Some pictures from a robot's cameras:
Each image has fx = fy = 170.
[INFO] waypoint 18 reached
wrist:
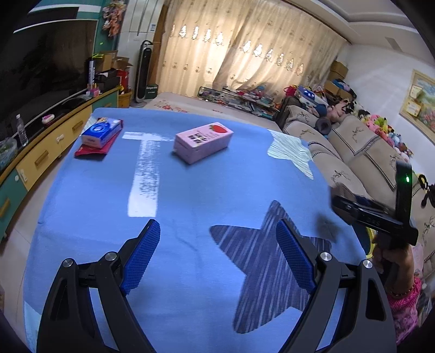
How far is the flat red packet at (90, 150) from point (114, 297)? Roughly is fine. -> 29cm
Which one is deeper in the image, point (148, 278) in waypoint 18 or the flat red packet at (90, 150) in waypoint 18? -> the flat red packet at (90, 150) in waypoint 18
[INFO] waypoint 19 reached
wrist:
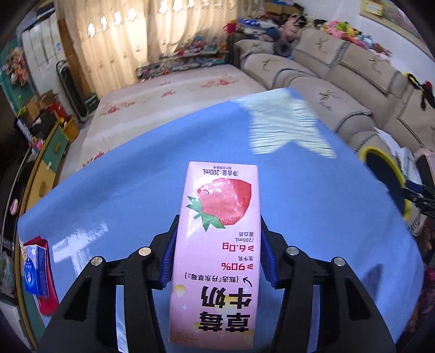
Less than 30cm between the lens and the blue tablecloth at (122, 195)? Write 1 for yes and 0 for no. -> 1
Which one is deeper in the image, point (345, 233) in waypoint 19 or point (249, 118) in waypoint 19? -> point (249, 118) in waypoint 19
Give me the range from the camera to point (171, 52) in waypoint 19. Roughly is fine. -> 186cm
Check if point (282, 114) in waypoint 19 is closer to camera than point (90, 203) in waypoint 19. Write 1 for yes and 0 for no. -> 0
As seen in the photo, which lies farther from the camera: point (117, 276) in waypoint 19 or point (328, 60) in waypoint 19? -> point (328, 60) in waypoint 19
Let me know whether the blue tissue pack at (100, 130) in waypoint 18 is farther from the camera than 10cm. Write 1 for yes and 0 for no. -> 1
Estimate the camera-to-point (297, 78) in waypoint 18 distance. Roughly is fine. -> 221cm
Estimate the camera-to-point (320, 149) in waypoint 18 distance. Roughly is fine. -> 138cm
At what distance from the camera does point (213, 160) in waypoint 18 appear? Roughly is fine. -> 32cm
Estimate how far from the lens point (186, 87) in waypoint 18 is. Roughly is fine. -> 243cm
